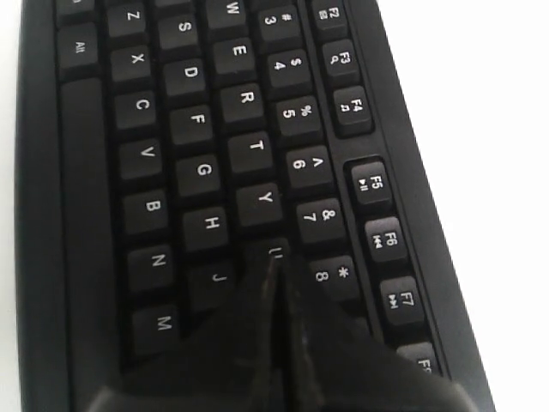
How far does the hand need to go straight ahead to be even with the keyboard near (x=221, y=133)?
4.8 cm
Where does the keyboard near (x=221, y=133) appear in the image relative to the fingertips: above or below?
above
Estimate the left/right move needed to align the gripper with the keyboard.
2.0 cm to the left
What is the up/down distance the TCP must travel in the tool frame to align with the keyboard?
3.9 cm up
